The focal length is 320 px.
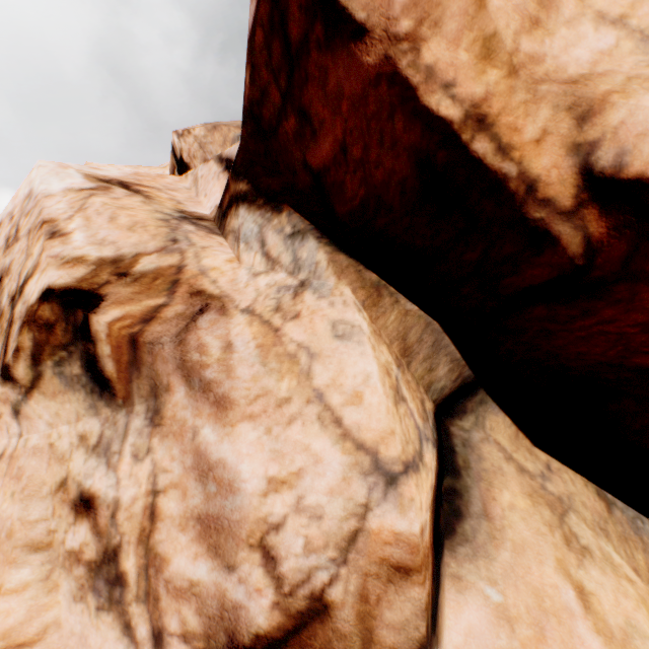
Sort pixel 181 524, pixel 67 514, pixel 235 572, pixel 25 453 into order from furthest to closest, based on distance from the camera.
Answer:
pixel 25 453 > pixel 67 514 > pixel 181 524 > pixel 235 572

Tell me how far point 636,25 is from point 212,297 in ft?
16.9

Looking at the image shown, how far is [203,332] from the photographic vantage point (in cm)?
371

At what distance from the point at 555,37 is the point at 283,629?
5915mm

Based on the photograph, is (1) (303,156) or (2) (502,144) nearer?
(2) (502,144)

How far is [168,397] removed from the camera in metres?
3.57

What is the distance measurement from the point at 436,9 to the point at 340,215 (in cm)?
231

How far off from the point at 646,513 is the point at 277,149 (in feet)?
22.6

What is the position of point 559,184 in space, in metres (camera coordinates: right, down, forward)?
(2.20, -1.32, 3.04)

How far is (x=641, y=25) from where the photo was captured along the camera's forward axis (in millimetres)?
3096

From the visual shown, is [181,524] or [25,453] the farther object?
[25,453]

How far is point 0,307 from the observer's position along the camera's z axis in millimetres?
4742

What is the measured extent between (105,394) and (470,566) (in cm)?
432

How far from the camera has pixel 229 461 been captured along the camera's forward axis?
10.5 ft

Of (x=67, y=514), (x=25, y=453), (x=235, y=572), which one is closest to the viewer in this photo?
(x=235, y=572)

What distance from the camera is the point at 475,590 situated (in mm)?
3086

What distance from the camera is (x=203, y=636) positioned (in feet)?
9.96

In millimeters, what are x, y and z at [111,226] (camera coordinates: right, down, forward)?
(-2983, -1368, 4535)

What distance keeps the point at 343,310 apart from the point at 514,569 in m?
3.17

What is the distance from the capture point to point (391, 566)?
2.57 metres

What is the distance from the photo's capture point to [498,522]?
3.54 m

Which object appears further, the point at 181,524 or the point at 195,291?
the point at 195,291

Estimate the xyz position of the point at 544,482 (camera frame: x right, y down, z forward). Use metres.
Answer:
(2.70, 1.94, 3.99)
